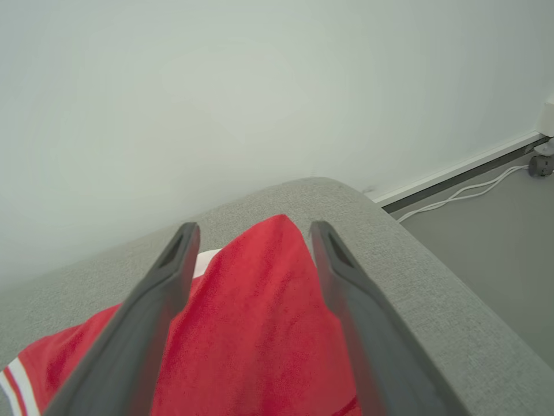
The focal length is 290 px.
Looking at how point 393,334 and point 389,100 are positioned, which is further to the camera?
point 389,100

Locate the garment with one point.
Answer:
[257, 323]

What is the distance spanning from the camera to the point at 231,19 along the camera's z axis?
13.25 inches

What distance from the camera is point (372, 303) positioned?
0.073m

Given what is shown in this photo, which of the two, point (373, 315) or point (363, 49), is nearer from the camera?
point (373, 315)

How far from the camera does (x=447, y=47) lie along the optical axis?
0.456 m

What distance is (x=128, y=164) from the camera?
1.283 feet

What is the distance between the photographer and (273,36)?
363mm

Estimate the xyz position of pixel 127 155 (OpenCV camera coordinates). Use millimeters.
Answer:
(-210, -75, 383)

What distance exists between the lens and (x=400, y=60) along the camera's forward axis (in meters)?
0.442

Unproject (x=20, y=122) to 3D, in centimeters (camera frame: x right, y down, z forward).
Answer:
(-31.5, -10.6, 31.1)

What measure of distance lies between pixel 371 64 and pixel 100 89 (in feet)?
1.234

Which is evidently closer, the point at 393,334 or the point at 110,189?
the point at 393,334

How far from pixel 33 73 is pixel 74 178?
14.2 cm

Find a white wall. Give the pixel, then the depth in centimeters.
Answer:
(164,87), 35.1 centimeters

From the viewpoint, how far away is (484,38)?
0.470 m

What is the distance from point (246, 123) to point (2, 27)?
0.302 m

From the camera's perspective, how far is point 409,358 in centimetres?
6.2

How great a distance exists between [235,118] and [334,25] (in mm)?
178
